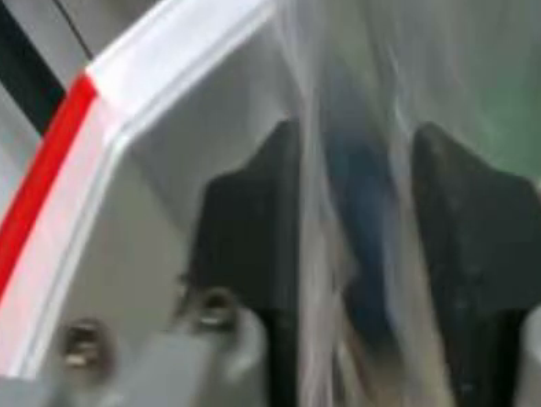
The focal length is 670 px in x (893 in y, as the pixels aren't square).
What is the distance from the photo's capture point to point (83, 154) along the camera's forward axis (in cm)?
26.0

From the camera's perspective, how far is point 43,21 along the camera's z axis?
98.7 centimetres

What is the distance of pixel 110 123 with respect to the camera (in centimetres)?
26.3

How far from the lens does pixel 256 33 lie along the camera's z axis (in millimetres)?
253

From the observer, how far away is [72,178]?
25.6 centimetres

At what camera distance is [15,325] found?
22.4 centimetres

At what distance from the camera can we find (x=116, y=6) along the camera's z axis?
116.8 centimetres

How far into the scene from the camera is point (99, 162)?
0.833ft
